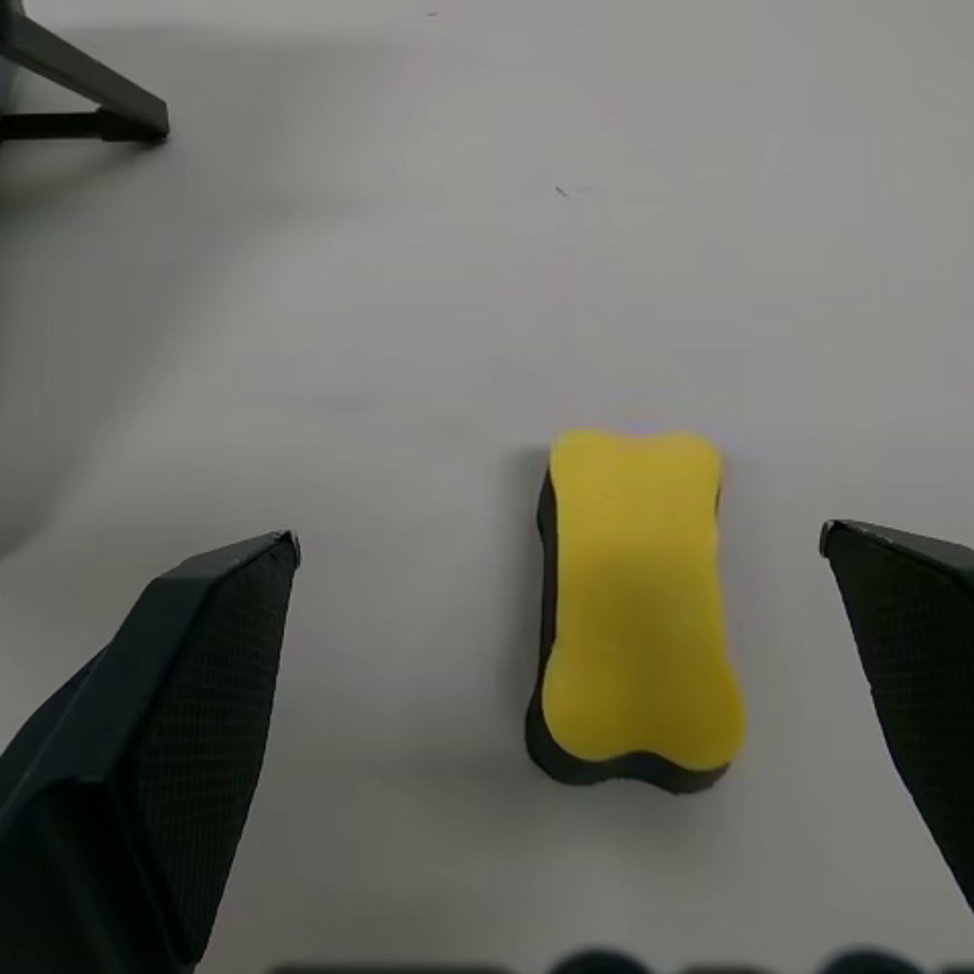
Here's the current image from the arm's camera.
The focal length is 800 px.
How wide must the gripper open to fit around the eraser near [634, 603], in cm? approx. 3.4 centimeters
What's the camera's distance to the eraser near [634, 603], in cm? approx. 15.2 centimeters
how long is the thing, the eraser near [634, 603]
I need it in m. approx. 0.069 meters
